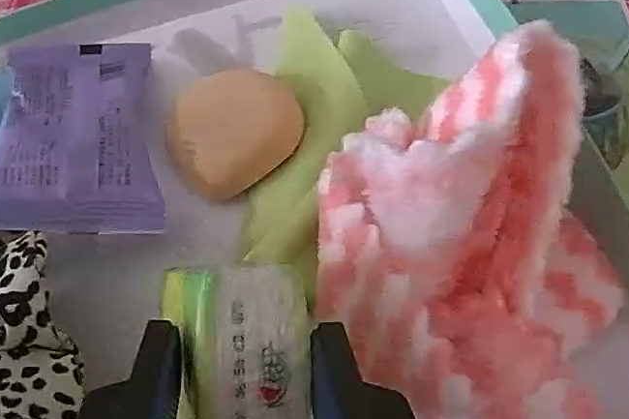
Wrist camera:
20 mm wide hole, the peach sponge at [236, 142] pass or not no
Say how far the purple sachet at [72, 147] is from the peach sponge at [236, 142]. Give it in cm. About 5.6 cm, straight-line.
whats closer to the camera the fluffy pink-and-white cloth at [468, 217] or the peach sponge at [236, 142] The fluffy pink-and-white cloth is nearer the lens.
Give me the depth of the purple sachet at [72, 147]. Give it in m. Roughly 0.195 m.
